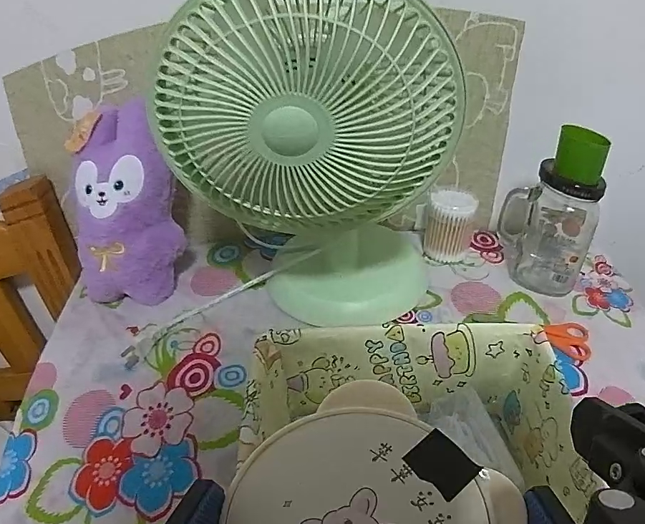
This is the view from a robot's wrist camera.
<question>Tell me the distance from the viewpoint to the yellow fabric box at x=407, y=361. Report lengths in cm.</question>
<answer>28.9</answer>
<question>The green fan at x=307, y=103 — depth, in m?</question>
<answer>0.251</answer>
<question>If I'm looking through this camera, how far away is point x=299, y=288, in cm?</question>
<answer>44.4</answer>
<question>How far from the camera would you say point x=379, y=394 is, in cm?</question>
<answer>11.9</answer>
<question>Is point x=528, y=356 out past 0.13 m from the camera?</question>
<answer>Yes.</answer>
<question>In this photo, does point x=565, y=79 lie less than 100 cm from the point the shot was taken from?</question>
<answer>Yes.</answer>
